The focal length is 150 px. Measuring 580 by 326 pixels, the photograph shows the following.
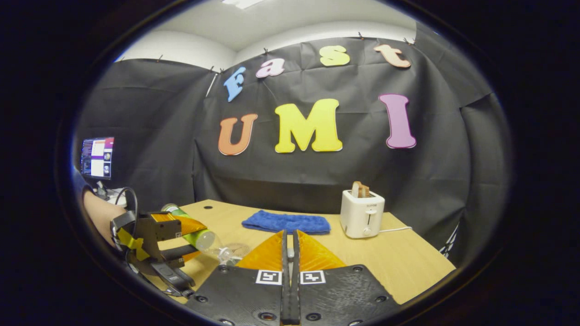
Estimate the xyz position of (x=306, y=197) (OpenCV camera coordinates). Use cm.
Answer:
(8.1, 19.2, 68.9)

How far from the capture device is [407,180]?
1.637 ft

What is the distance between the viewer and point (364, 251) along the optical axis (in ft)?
1.040

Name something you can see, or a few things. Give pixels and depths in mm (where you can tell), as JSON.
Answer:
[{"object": "tipped water bottle", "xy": [199, 236]}, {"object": "towel", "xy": [286, 223], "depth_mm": 544}, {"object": "toaster", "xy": [362, 219], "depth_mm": 389}, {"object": "table", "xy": [409, 263]}]

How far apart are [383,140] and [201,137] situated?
48.99 inches

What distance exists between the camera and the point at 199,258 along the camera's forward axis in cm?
26.7

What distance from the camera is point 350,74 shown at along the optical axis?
2.107 ft

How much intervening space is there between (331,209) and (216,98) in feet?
4.367

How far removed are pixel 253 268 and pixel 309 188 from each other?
0.627 m

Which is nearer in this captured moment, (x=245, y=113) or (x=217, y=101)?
(x=245, y=113)

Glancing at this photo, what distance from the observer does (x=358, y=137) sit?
60.8cm

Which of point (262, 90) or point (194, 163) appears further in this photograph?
point (194, 163)

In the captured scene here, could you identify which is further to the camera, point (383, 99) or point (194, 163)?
point (194, 163)

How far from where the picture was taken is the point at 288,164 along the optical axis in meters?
0.739

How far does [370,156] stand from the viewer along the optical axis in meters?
0.577

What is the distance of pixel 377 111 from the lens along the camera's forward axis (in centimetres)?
56.6

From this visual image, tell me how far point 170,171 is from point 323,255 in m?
1.257

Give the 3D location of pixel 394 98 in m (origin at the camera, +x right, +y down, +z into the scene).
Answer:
(0.502, -0.360, 0.505)
